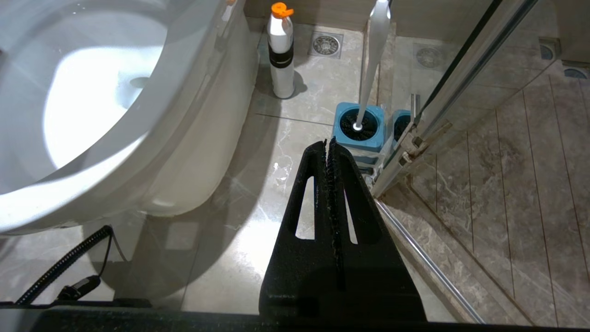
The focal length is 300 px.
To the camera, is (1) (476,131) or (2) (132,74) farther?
(1) (476,131)

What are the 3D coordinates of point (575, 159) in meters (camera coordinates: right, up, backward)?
(0.659, 0.020, -0.690)

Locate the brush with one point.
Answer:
(371, 60)

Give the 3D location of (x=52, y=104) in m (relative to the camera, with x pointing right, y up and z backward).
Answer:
(-0.403, 0.106, -0.493)

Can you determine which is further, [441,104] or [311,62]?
[311,62]

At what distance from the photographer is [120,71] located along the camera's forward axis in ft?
1.854

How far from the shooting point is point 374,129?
576 mm

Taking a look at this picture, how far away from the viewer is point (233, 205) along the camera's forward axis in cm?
66.5

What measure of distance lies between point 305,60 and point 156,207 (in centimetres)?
54.4

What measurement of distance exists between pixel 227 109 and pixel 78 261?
0.442 metres

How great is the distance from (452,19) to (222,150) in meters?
0.680

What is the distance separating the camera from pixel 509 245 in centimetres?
61.5

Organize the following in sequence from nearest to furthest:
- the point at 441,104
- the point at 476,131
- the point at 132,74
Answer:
1. the point at 441,104
2. the point at 132,74
3. the point at 476,131

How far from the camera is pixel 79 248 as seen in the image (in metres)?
0.616

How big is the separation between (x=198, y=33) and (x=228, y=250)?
42.9 cm

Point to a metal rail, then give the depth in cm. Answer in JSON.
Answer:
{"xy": [428, 262], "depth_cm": 57.9}

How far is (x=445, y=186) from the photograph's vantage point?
0.657 metres

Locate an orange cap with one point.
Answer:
(280, 10)

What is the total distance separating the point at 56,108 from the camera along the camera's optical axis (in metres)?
0.496

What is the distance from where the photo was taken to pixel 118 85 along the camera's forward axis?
1.850 ft
